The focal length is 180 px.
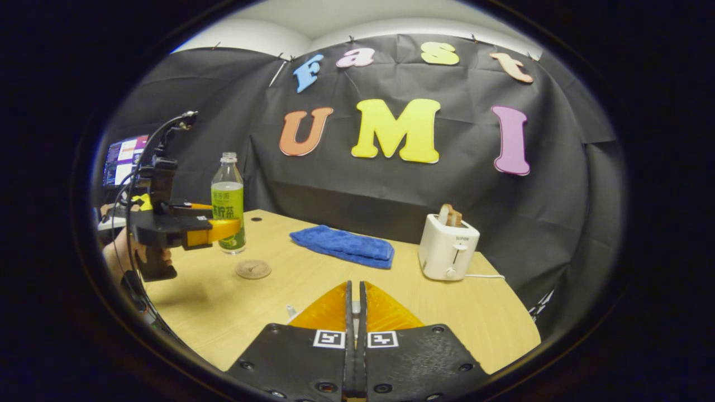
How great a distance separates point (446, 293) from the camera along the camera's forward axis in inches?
13.39

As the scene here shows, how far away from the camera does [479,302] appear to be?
28.0 cm

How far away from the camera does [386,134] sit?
63.8 cm

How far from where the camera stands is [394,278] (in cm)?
42.0

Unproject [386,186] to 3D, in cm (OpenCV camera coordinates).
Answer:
(10.1, -8.6, 65.7)

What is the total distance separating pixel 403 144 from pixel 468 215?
384 millimetres

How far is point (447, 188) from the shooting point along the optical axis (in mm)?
562

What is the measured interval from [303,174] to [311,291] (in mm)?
632

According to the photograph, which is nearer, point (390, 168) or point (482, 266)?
point (482, 266)

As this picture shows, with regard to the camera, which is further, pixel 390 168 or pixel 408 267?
pixel 390 168

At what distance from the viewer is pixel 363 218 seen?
71.2 centimetres

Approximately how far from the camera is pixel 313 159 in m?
0.78

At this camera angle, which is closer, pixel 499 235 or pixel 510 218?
pixel 510 218

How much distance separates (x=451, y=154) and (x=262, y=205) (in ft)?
3.31

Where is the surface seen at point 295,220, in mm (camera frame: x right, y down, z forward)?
(-313, 80, 819)

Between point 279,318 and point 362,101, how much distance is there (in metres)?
0.88

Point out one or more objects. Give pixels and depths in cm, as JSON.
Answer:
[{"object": "round brown coaster", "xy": [253, 269], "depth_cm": 35.0}]

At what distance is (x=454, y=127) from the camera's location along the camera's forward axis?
515 mm
